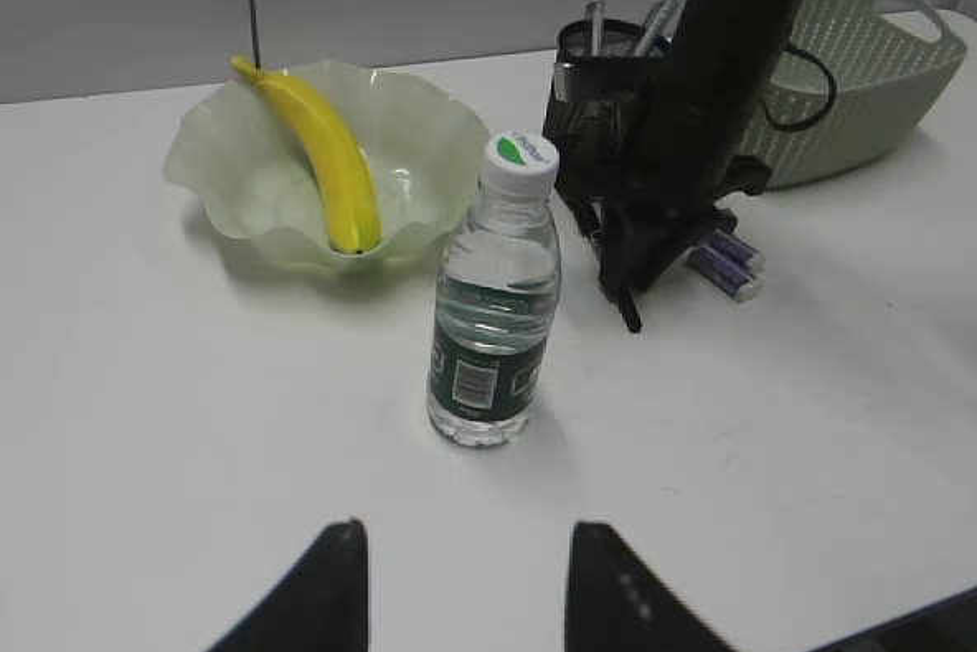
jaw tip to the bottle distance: 250 mm.
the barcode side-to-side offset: 9 mm to the right.
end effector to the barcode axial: 270 mm.
